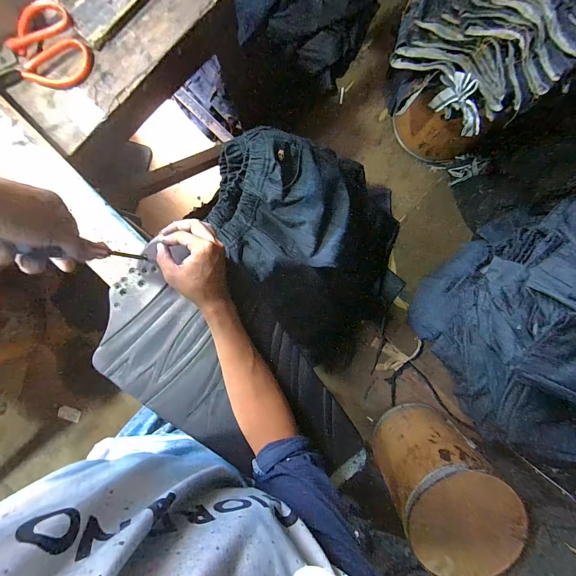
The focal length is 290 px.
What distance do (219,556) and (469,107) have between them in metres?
0.96

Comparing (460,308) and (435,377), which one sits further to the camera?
(435,377)

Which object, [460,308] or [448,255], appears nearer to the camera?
[460,308]

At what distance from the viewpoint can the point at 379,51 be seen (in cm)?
116.2

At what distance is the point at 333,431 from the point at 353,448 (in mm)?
45

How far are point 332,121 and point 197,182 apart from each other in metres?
0.65

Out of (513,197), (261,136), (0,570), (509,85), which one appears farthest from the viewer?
(513,197)

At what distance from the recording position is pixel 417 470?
91.0 centimetres

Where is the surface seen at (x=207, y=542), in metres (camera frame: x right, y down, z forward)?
(-0.054, 0.171, 0.189)

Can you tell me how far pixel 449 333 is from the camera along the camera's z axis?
998 millimetres

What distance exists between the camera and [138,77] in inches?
18.70

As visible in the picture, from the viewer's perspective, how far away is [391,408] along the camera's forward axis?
126.5 centimetres

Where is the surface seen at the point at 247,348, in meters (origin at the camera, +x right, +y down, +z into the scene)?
(-0.056, 0.085, 0.397)

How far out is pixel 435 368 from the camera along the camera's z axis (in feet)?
3.94

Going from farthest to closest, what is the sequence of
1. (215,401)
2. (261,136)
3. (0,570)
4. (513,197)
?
1. (513,197)
2. (261,136)
3. (215,401)
4. (0,570)

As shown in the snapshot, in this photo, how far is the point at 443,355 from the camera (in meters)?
1.05

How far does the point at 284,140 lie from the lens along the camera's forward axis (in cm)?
64.3

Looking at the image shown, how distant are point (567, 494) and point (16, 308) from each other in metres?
2.10

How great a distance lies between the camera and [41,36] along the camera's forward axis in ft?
1.54

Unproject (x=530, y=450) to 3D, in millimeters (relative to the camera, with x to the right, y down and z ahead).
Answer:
(866, 583, 957)

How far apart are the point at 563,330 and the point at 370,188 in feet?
2.82

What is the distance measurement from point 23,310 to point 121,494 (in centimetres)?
134.5

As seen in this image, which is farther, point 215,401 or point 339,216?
point 339,216
